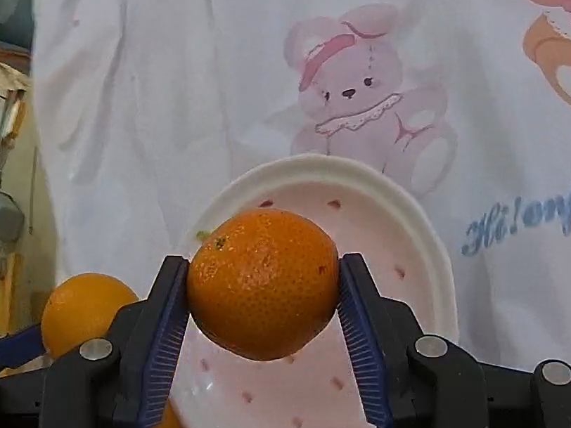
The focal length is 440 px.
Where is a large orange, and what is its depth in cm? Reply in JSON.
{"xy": [263, 277], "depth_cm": 10.2}
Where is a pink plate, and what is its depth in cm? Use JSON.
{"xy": [286, 426], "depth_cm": 22.6}
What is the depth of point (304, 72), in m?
0.30
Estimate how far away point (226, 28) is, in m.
0.34
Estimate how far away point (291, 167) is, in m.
0.27
